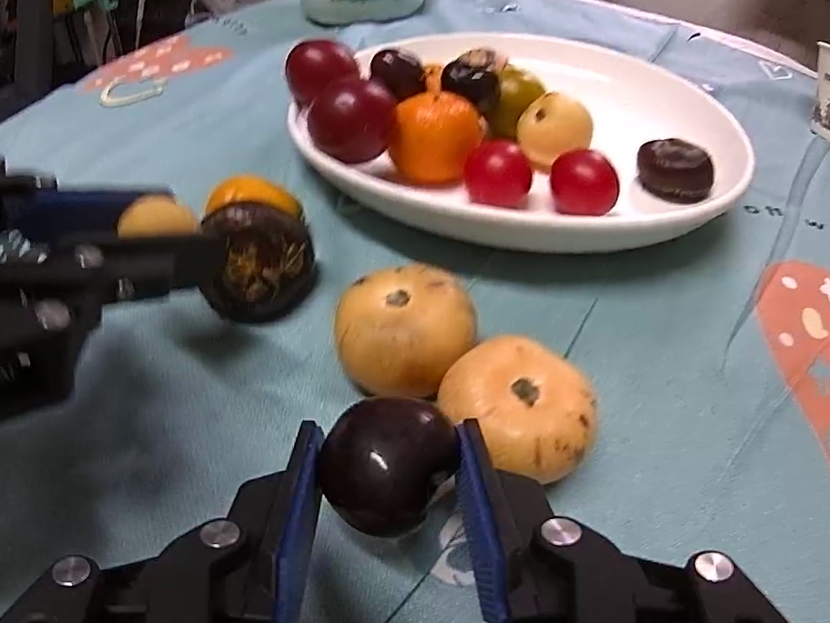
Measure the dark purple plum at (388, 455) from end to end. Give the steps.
Actual span ≈ 3.2 cm
Endpoints: (346, 522), (424, 401)
Span in pixels = sqrt((424 - 346)^2 + (522 - 401)^2) = 144 px
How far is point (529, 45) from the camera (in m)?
0.339
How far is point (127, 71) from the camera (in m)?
0.413
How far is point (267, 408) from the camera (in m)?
0.163
